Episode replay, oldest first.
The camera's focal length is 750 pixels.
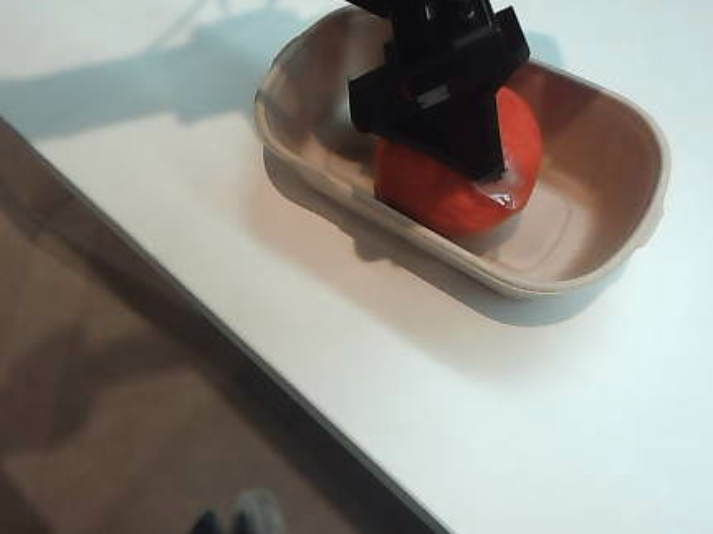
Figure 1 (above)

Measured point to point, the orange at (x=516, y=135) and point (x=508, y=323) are 87 mm apart.
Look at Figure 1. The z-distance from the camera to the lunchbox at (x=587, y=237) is 374 mm.
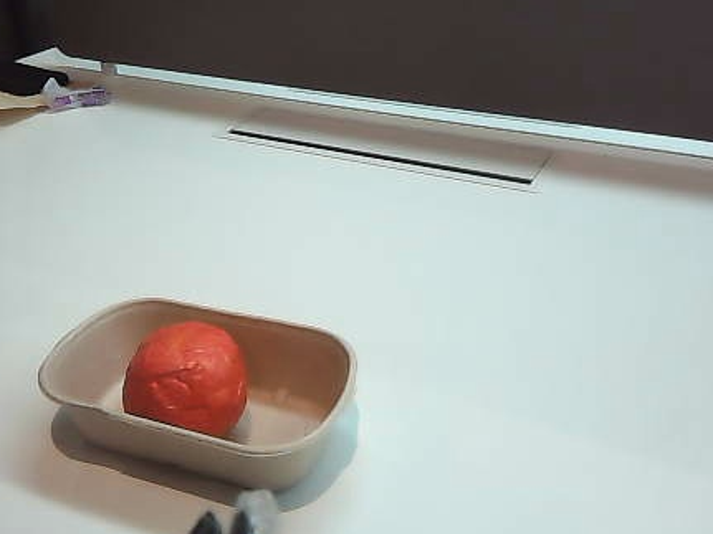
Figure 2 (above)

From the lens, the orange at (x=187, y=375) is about 414 mm away.
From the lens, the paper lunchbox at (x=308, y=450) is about 402 mm away.
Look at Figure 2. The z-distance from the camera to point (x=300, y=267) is 636 mm.
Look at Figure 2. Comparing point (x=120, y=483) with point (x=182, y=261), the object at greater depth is point (x=182, y=261).
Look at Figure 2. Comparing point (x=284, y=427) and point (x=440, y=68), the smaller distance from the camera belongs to point (x=284, y=427).
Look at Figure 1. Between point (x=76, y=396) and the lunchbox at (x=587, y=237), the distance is 880 mm.
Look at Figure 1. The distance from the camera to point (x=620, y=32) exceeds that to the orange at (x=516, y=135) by 101 mm.
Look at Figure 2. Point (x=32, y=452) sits 451 mm from the camera.
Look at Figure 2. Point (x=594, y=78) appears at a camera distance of 821 mm.
